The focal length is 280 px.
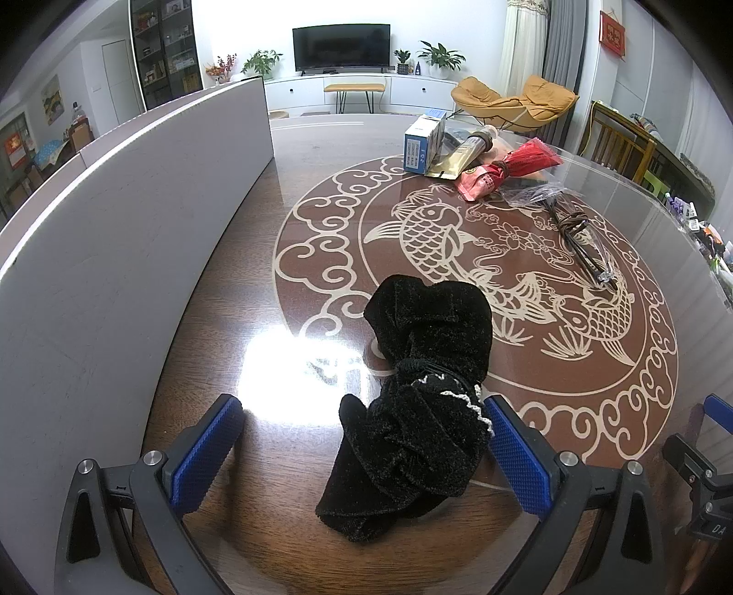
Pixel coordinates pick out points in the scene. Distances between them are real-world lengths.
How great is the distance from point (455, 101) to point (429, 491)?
2.160 meters

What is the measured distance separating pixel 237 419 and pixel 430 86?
2.843 m

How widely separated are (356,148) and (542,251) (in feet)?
0.743

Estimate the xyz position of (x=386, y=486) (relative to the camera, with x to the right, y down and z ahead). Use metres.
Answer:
(0.008, 0.048, 0.070)

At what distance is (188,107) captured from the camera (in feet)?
0.359

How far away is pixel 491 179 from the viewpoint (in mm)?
202

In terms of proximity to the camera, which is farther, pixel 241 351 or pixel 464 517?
pixel 241 351

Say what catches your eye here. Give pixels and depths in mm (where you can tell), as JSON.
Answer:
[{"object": "gold pouch", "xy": [458, 158], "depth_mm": 232}, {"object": "black velvet drawstring pouch", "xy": [426, 394], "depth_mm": 81}, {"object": "long white board", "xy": [128, 220], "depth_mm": 88}, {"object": "blue-white box", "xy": [424, 144], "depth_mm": 213}, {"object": "red packet", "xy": [504, 170], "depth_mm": 203}, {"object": "bagged cable", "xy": [577, 229]}]

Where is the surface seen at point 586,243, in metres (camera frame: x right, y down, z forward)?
(0.206, -0.066, 0.190)

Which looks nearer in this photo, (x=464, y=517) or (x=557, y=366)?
(x=464, y=517)

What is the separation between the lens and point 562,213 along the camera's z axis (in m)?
0.215

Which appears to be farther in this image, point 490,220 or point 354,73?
point 354,73

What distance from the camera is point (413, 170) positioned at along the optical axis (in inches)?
9.32

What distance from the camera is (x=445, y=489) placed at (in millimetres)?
68

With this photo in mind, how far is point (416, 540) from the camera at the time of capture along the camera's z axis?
0.080 meters

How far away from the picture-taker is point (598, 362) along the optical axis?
12.2 cm

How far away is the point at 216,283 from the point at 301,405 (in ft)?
0.314

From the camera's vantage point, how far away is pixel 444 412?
0.257 ft
